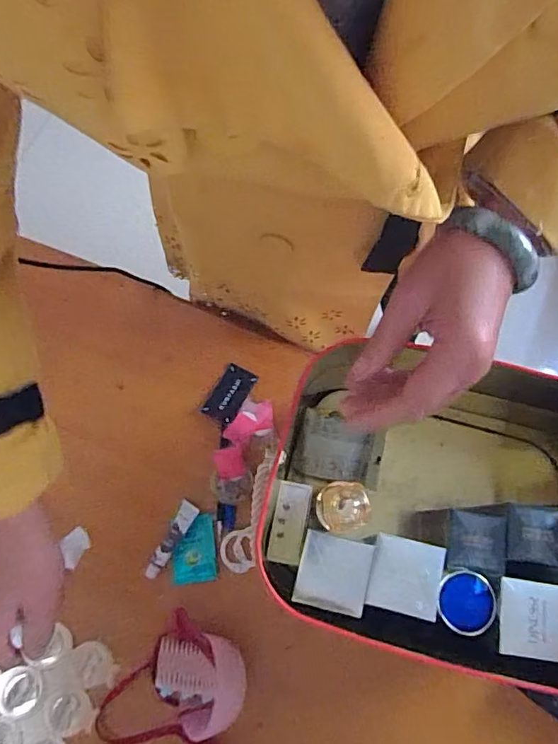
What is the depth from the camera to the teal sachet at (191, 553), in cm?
56.1
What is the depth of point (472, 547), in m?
0.424
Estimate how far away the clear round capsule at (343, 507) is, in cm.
42.9
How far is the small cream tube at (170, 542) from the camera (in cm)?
56.1
